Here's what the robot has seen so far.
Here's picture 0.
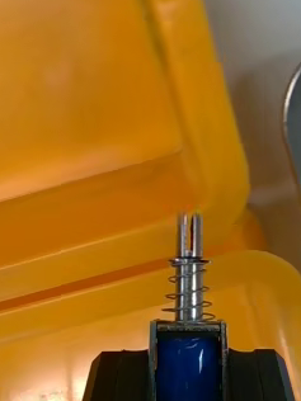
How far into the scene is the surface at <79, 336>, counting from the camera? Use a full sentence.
The surface at <79, 336> has a depth from the camera of 29.1 centimeters.
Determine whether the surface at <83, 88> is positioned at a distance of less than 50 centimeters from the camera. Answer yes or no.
yes
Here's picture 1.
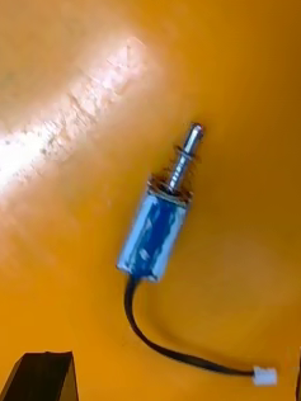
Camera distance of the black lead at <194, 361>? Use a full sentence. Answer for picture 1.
The z-distance from the camera to the black lead at <194, 361> is 19.1 centimeters.
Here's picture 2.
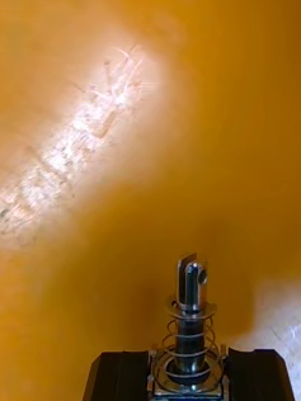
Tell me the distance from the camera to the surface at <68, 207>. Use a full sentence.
The depth at the surface at <68, 207> is 11.3 centimeters.
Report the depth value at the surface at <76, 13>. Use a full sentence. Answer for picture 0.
The range from the camera to the surface at <76, 13> is 22.5 centimeters.
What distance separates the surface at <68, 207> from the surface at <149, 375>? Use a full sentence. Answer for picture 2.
Between the surface at <68, 207> and the surface at <149, 375>, the distance is 3.9 centimeters.
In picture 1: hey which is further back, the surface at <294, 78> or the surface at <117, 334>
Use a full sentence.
Checking the surface at <294, 78> against the surface at <117, 334>, the farther from the camera turns out to be the surface at <117, 334>.
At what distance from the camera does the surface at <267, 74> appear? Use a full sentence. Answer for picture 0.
The surface at <267, 74> appears at a camera distance of 23.6 centimeters.
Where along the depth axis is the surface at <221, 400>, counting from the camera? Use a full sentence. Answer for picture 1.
Relative to the camera, the surface at <221, 400> sits at a depth of 19.7 centimeters.
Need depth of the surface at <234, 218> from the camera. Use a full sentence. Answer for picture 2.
The depth of the surface at <234, 218> is 11.0 centimeters.
